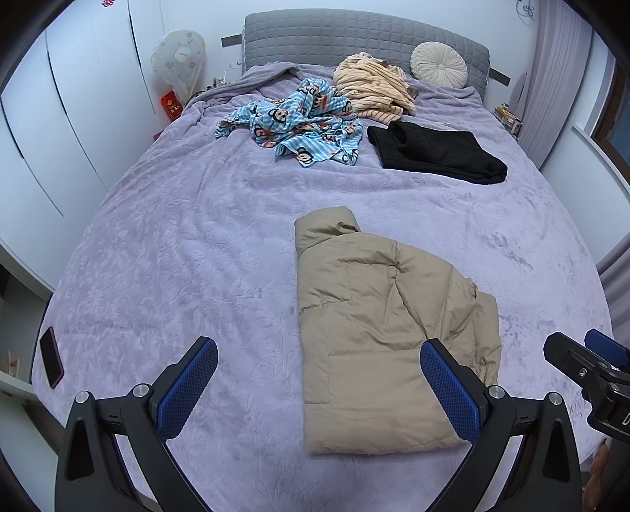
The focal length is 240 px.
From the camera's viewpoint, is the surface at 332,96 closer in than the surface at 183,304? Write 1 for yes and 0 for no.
0
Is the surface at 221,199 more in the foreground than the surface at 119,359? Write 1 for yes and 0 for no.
0
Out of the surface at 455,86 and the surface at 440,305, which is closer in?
The surface at 440,305.
